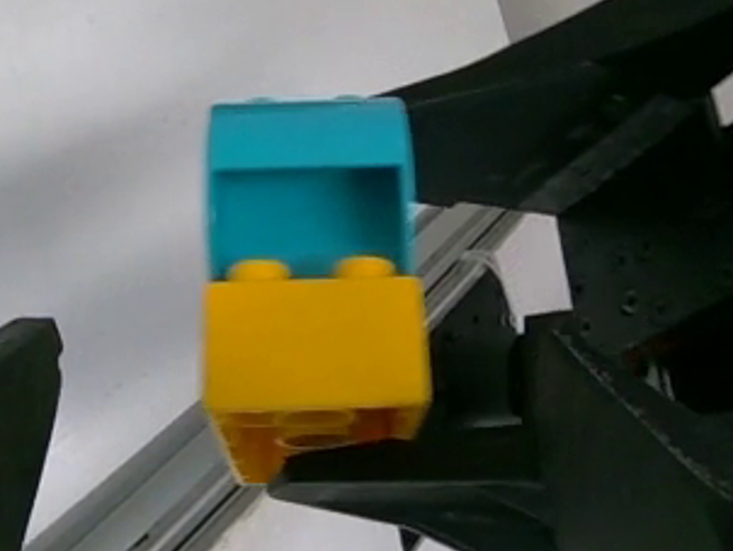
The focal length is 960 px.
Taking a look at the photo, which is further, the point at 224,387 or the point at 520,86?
the point at 520,86

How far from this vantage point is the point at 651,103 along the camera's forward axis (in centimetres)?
19.2

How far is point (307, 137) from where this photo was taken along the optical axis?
150 mm

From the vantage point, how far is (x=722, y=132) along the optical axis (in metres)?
0.197

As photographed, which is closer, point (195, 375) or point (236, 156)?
point (236, 156)

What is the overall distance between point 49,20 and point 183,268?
0.137m

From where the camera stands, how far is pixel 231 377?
13.7 cm

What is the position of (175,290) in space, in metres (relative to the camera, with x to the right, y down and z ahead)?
(-0.097, 0.007, 0.481)

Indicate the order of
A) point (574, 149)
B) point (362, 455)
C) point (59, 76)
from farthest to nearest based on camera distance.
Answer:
point (59, 76)
point (574, 149)
point (362, 455)

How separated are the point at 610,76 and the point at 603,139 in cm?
2.4

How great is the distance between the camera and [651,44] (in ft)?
0.577

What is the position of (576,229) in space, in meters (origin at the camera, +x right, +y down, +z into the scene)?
(0.050, -0.011, 0.228)

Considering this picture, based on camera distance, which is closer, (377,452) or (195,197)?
(377,452)

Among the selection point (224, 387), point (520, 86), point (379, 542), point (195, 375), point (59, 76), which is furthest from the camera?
point (379, 542)

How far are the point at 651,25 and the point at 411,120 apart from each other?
0.048 m

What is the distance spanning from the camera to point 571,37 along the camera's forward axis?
18.3cm

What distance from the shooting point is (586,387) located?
0.117m

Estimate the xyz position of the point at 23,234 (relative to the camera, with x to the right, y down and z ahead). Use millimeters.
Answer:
(-151, -18, 411)

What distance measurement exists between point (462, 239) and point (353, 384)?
1.973ft

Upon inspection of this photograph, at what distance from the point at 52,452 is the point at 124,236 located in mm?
107

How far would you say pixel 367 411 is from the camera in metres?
0.149

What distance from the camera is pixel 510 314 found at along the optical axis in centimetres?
73.6

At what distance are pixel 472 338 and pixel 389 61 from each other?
20.1cm
